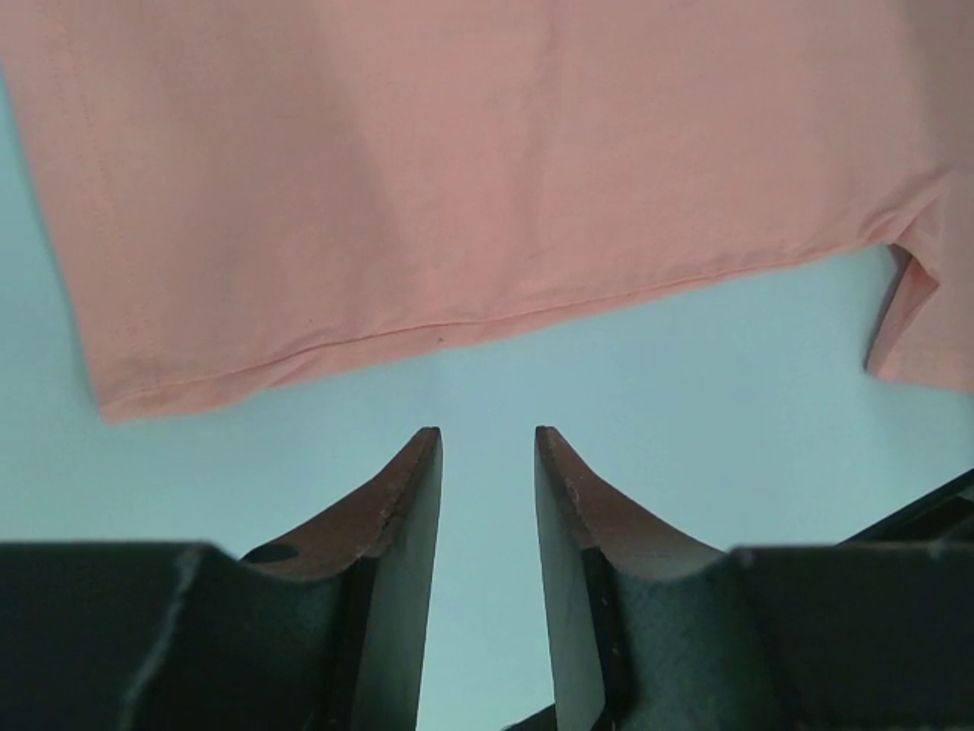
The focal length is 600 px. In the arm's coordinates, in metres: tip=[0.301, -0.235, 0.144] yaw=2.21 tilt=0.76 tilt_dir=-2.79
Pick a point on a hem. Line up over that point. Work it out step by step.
Hem: pixel (457, 328)
Where the gripper would land: (414, 365)
Gap right in the image ≈ 0.021 m
Gap up in the image ≈ 0.017 m
Image right, in the arm's axes = (cos(yaw), sin(yaw)) = (cos(2.21), sin(2.21)) = (-0.597, 0.803)
Image up, in the arm's axes = (-sin(yaw), cos(yaw)) = (-0.803, -0.597)
Move = gap right · image right + gap up · image up = 0.021 · (-0.597, 0.803) + 0.017 · (-0.803, -0.597) = (-0.026, 0.007) m
Goal = tip + move = (0.301, -0.235) + (-0.026, 0.007) = (0.275, -0.228) m
Distance to move = √((-0.026)² + 0.007²) = 0.027 m
Lined up before the move (within 0.02 m)? 0.027 ≥ 0.02, so no
